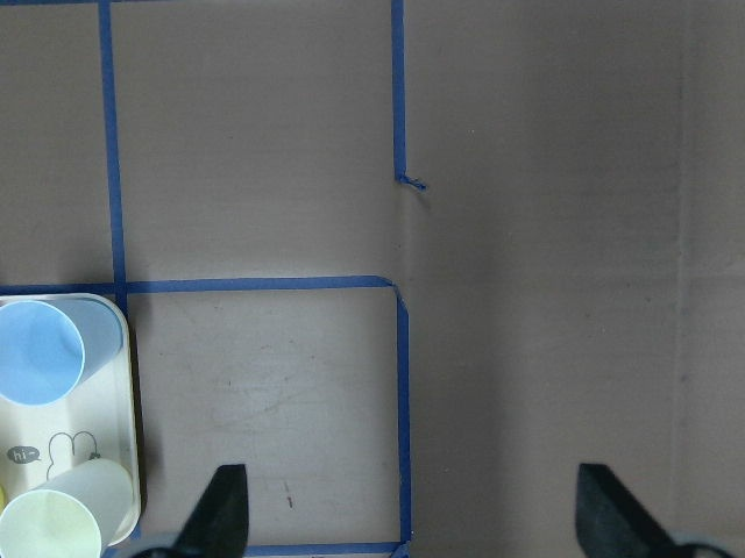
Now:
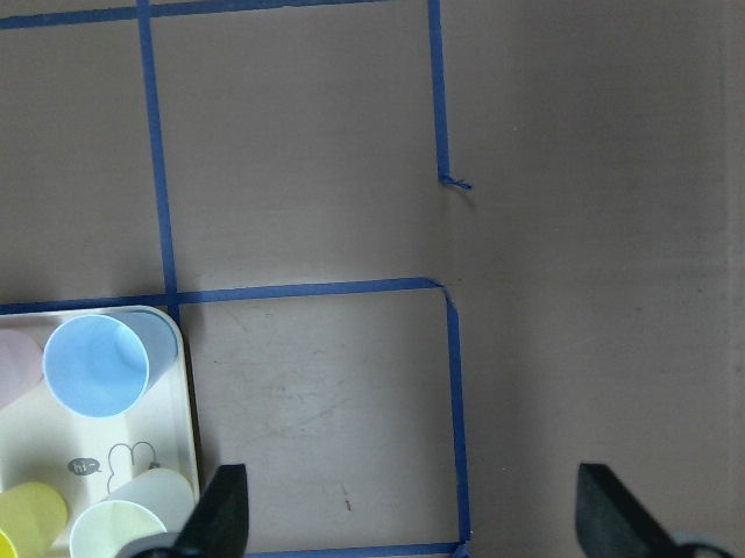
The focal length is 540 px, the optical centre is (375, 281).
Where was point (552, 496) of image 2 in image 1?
[496, 500]
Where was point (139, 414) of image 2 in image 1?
[81, 403]
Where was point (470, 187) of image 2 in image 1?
[425, 187]
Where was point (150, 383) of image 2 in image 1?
[90, 371]
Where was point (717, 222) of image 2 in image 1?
[668, 233]
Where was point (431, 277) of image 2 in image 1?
[383, 275]
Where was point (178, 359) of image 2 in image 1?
[123, 349]
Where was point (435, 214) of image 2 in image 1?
[389, 213]
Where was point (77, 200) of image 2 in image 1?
[26, 183]
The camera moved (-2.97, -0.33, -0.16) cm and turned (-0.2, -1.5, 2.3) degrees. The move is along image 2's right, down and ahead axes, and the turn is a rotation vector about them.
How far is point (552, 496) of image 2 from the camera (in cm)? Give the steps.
Same point in image 1: (496, 500)
Lens distortion: small
Corrected for the turn = (496, 500) rotated by (0.2, 1.5, -2.3) degrees = (519, 494)
Disparity in x = 519 − 552 = -33 px
Pixels from centre = 519 − 375 = 144 px
Depth = (focal length × move right − pixels from centre × move ahead) / disparity = (540 × (-2.97) − 144 × (-0.16)) / (-33) = (-1603.8 − (-23.04)) / (-33) = -1580.76 / (-33) = 47.9 cm
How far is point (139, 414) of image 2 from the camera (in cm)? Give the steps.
Same point in image 1: (81, 403)
Lens distortion: small
Corrected for the turn = (81, 403) rotated by (0.2, 1.5, -2.3) degrees = (104, 411)
Disparity in x = 104 − 139 = -35 px
Pixels from centre = 104 − 375 = -271 px
Depth = (focal length × move right − pixels from centre × move ahead) / disparity = (540 × (-2.97) − (-271) × (-0.16)) / (-35) = (-1603.8 − 43.36) / (-35) = -1647.16 / (-35) = 47.1 cm
